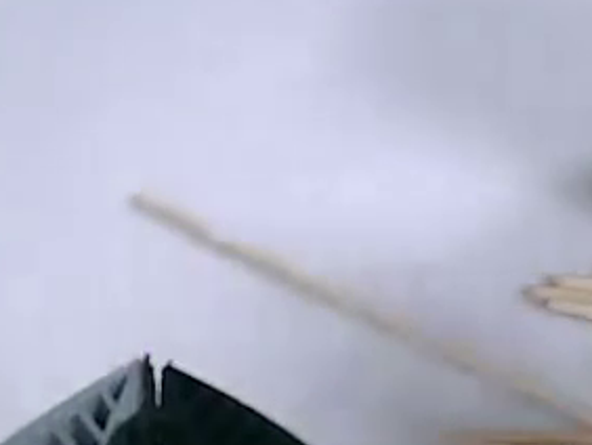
Question: depth from camera for the surface at (76, 225)
Roughly is fine. Use a full sentence.
Answer: The surface at (76, 225) sits 323 mm from the camera.

Question: depth from camera for the surface at (99, 433)
Roughly is fine. Use a full sentence.
Answer: The surface at (99, 433) sits 116 mm from the camera.

Question: depth from camera for the surface at (406, 24)
Roughly is fine. Use a full sentence.
Answer: The surface at (406, 24) sits 359 mm from the camera.

